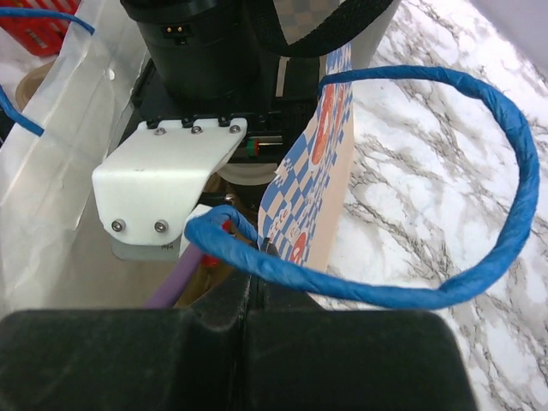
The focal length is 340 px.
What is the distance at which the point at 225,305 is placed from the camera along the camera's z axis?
3.22 inches

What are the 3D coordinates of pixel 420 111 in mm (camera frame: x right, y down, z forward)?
(219, -145, 508)

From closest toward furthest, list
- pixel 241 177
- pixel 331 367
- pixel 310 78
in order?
pixel 331 367
pixel 310 78
pixel 241 177

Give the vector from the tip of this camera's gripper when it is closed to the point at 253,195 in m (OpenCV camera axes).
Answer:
(-0.018, -0.032, 0.204)

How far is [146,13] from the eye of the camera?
0.142 meters

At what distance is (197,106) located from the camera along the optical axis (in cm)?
18.2

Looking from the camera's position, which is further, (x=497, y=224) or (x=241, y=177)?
(x=497, y=224)

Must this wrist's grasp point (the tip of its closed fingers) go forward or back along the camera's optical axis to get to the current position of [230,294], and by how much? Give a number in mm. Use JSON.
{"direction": "back", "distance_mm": 60}

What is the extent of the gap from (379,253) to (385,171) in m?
0.118

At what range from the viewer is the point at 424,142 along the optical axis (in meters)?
0.493

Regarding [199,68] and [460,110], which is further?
[460,110]

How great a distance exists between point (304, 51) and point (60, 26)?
1.499 feet

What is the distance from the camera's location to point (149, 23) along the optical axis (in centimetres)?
14.6

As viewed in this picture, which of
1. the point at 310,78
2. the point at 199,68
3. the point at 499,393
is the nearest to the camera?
the point at 199,68

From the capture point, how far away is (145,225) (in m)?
0.146

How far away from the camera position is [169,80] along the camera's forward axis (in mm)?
177

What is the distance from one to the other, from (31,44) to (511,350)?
73.9cm

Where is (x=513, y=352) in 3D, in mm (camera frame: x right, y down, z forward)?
(300, 184, 421)

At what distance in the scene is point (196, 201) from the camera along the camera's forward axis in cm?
14.3

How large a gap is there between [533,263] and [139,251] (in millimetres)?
518

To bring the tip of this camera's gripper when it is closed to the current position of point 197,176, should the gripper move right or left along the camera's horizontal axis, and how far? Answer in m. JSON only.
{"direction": "left", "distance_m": 0.027}

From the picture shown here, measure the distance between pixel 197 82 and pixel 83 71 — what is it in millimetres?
80

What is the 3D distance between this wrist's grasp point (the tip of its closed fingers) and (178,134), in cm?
7.5

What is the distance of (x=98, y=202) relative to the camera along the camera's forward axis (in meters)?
0.145

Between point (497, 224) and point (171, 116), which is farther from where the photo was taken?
point (497, 224)

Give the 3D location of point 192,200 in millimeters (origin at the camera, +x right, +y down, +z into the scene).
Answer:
(-35, -3, 141)

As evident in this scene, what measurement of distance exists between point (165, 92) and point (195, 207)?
0.088 meters
